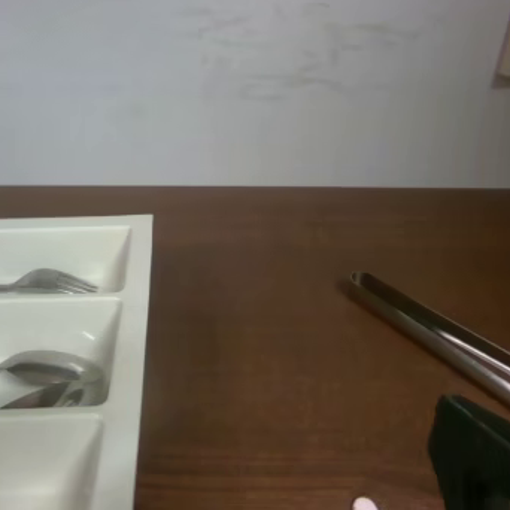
With y measured downward from the top of the image, whose center has the lower y number, the fork at (43, 281) or the spoon at (43, 367)?
a: the spoon
b: the fork
b
Is the spoon at (43, 367) closest to the left or right edge of the photo?
a: right
b: left
b
